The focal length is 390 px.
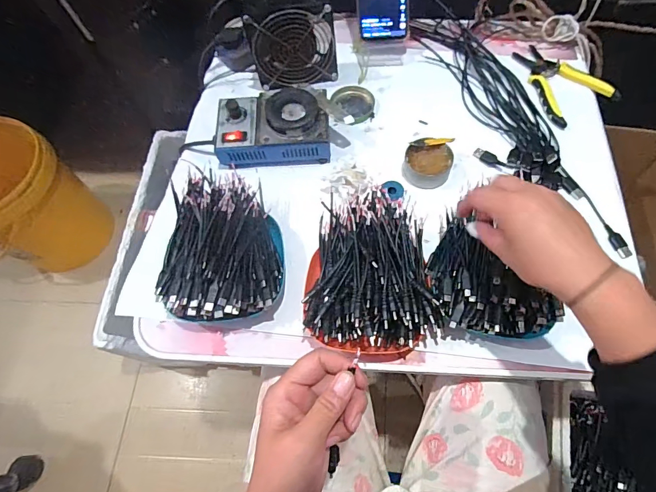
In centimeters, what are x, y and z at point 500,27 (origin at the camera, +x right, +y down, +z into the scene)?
(28.7, -35.9, 63.6)

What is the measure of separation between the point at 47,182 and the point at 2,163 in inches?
7.96

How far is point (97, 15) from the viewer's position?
81.0 centimetres

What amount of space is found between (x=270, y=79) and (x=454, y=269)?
0.40 meters

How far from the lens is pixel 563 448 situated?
559 mm

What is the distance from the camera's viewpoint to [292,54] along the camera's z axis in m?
0.58

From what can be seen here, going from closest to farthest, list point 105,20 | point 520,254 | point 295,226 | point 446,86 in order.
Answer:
1. point 520,254
2. point 295,226
3. point 446,86
4. point 105,20

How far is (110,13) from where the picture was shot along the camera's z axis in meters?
0.81

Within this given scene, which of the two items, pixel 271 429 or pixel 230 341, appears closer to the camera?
pixel 271 429

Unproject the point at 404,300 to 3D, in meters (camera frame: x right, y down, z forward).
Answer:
(0.079, 0.056, 0.386)

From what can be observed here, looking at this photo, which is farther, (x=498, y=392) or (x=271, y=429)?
(x=498, y=392)

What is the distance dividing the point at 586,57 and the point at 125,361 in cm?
114.5

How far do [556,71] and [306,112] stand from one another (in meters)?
0.39

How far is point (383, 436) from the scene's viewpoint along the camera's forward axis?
84.6 centimetres

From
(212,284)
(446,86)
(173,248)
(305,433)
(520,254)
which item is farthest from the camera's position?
(446,86)

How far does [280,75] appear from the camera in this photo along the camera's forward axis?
23.78 inches

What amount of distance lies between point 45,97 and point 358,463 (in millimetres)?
1116

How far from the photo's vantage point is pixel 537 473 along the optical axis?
0.40 metres

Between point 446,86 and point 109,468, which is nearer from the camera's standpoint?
point 446,86

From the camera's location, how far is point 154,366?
0.96 m

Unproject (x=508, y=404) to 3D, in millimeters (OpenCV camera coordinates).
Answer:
(204, 179, 411)

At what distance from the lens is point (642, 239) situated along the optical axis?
0.76 m

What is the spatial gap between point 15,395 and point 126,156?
68.6 centimetres
